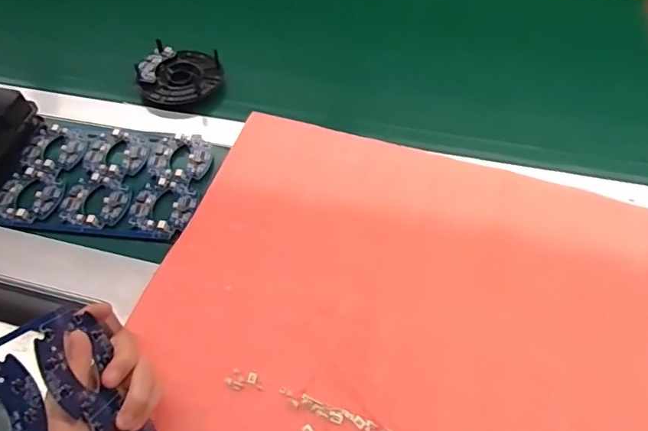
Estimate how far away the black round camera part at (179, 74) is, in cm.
61.5
